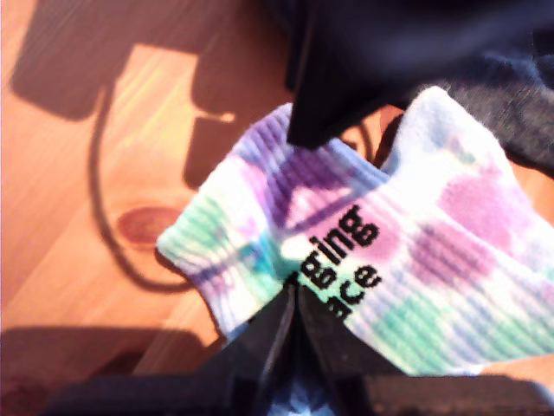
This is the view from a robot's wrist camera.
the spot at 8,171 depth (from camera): 13.9 cm
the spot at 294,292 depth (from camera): 12.5 cm
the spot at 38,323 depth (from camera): 13.1 cm
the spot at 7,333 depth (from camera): 13.0 cm
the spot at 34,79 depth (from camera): 14.6 cm
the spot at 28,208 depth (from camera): 13.8 cm
